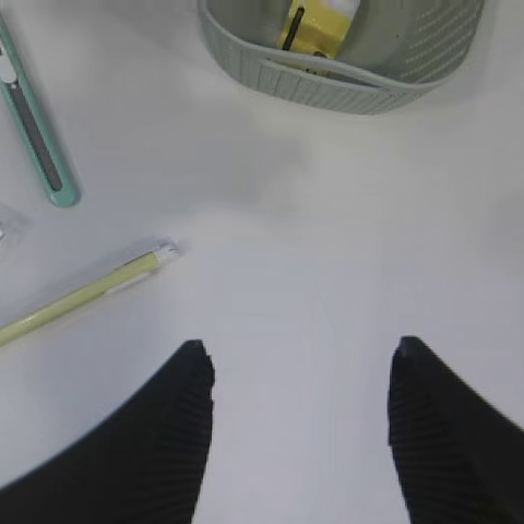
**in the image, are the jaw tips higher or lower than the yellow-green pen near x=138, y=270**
Lower.

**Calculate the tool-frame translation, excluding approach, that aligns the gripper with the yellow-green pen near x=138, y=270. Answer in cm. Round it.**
left 9, down 7

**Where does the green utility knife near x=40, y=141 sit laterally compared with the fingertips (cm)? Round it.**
left 15

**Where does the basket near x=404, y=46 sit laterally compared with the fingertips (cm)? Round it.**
right 8

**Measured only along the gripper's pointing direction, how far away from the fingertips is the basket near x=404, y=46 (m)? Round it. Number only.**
0.29

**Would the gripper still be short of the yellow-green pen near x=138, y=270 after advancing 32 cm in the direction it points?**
No.

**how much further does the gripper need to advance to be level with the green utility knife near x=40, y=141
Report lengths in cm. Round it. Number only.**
22

